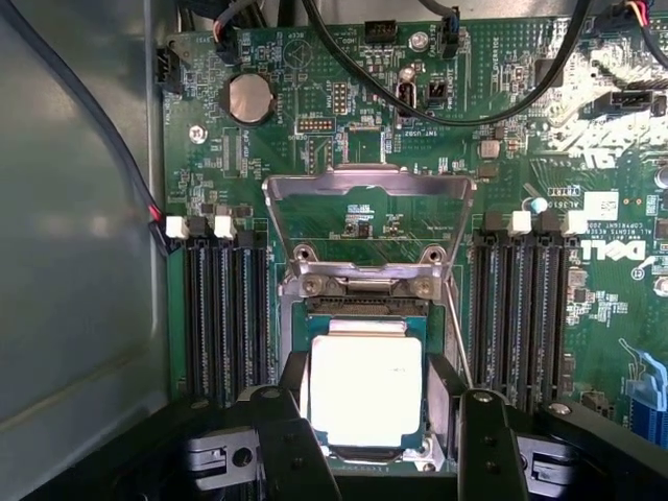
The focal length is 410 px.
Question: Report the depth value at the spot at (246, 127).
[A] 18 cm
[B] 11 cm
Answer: A

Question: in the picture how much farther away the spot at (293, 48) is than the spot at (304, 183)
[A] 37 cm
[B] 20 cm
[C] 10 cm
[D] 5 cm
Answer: D

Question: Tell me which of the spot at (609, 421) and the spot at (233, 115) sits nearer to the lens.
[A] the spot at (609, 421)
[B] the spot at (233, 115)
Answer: A

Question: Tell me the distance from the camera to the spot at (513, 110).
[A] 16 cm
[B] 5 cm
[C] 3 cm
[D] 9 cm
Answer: A

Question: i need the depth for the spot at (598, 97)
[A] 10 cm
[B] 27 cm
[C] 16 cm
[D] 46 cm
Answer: C

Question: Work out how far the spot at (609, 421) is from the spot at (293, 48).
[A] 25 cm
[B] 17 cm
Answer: B

